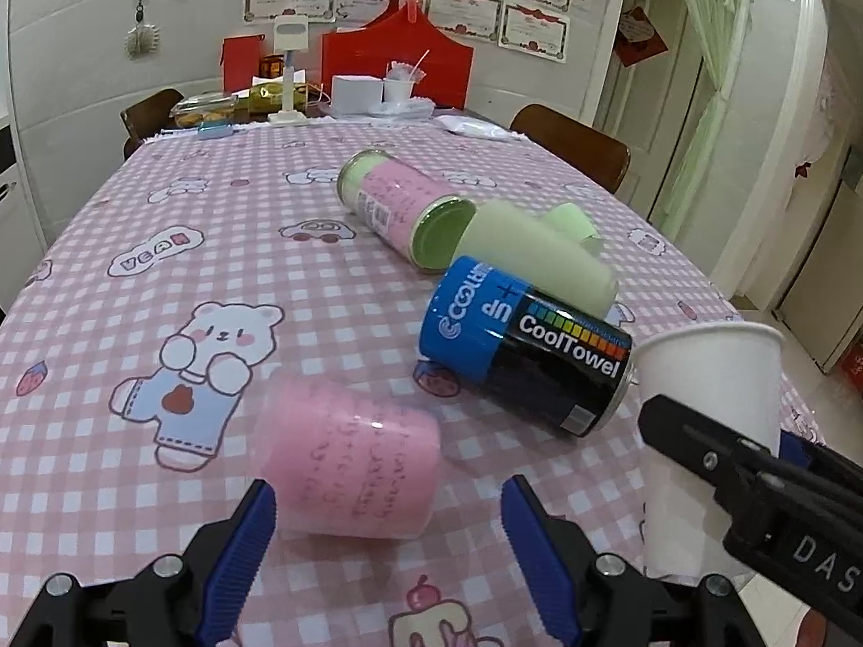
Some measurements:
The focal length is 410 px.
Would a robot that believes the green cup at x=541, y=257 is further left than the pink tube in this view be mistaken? Yes
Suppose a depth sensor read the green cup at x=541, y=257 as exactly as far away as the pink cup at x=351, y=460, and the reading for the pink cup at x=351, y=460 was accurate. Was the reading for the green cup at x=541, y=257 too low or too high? Too low
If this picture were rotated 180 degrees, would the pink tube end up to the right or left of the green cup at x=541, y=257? Right
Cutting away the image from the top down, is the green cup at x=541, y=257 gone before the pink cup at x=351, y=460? Yes
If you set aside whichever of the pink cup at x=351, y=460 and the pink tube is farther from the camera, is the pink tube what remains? No
